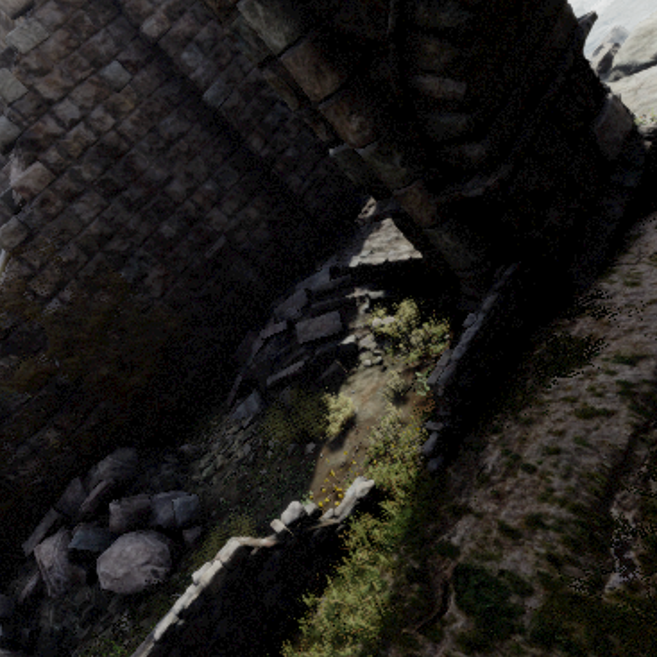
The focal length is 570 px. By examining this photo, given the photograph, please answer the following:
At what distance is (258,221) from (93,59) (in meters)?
3.86

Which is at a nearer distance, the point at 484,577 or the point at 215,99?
the point at 484,577

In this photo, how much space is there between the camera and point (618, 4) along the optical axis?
1721 centimetres

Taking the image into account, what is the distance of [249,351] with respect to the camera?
10.2 metres

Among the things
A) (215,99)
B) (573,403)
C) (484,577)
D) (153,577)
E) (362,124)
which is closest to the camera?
(484,577)

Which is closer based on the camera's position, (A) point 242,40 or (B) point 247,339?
(A) point 242,40

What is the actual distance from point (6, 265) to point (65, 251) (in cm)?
86

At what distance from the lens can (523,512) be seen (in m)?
4.70

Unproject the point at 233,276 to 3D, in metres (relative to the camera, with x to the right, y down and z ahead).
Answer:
(-1.76, -1.01, 10.47)

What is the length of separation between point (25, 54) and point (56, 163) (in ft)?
5.62

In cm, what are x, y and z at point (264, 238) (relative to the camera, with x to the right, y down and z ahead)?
(-124, -176, 1076)

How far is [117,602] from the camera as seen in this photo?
7413 mm

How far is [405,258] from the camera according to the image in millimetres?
8411

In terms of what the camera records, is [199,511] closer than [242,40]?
No

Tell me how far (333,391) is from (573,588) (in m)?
4.55

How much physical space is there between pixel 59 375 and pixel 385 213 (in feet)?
19.1

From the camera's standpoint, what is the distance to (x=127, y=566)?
24.0 ft

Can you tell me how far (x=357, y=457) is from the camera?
6.92 metres

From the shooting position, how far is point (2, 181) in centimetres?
2513

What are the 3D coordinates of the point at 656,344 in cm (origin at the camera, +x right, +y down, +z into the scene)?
(294, 11, 522)

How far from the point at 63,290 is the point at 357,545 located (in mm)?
6258

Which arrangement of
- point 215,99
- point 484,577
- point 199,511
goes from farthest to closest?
1. point 215,99
2. point 199,511
3. point 484,577

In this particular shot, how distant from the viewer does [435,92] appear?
526 cm
